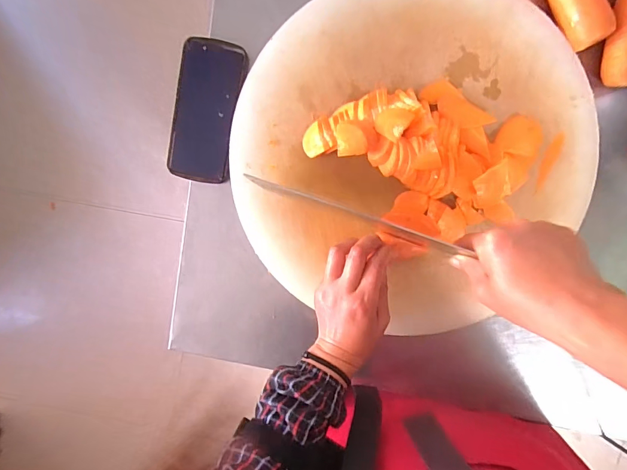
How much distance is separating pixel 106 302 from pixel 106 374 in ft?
1.107

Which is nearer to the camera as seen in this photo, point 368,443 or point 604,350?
point 604,350

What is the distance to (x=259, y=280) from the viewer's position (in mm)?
489

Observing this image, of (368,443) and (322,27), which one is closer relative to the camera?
(368,443)

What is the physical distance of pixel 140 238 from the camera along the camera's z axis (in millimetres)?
1512

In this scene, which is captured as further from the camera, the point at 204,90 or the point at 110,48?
the point at 110,48

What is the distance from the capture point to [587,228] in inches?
17.96

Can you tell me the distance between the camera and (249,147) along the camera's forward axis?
0.442 metres

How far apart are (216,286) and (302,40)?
32.0cm

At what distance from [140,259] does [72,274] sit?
25.5cm

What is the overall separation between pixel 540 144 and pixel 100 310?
1711mm

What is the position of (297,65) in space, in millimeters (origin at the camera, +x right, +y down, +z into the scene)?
(-19, -195, 426)

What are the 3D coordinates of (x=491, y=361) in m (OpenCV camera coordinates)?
(0.230, 0.164, 0.480)

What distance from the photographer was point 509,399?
1.582ft

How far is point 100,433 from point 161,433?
0.438 m

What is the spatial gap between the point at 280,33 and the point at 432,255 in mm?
312

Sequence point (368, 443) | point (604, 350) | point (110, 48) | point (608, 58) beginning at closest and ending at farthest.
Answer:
point (604, 350), point (368, 443), point (608, 58), point (110, 48)

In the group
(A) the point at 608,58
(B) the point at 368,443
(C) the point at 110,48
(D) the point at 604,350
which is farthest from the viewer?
(C) the point at 110,48

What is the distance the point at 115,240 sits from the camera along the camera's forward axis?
1479mm

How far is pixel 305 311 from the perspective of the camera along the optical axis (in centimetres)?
47.6

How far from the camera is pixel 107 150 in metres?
1.427

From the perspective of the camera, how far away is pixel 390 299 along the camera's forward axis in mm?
455

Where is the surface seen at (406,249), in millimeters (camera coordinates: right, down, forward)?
(102, 16, 408)
